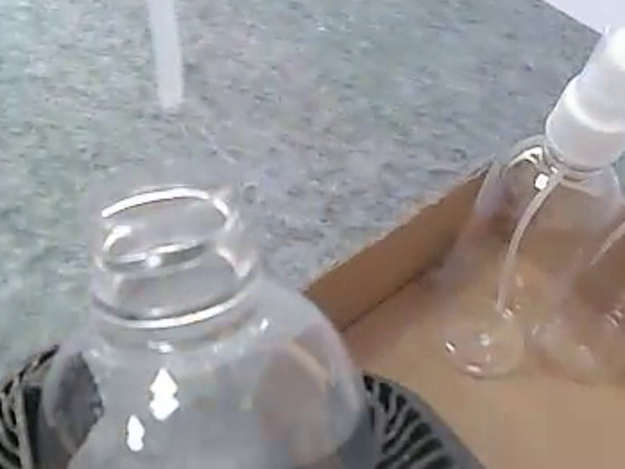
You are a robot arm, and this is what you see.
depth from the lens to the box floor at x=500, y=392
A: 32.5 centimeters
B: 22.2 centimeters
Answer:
A: 32.5 centimeters
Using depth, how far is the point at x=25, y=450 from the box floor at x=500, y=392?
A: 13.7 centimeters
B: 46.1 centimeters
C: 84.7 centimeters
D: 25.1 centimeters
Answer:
D: 25.1 centimeters
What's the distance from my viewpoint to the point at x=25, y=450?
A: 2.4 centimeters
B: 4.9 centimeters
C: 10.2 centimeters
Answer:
C: 10.2 centimeters
